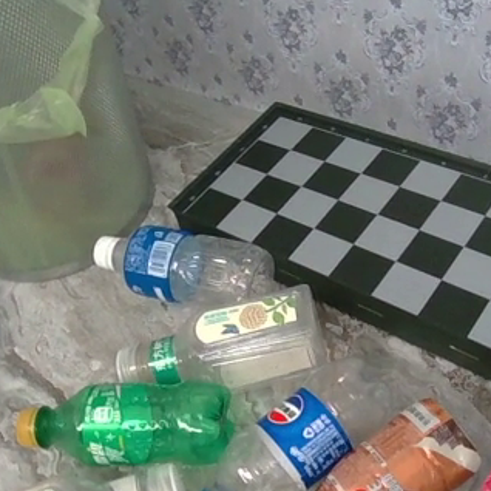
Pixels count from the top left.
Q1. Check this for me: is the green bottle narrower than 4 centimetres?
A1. No

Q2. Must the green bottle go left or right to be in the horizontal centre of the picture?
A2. Right

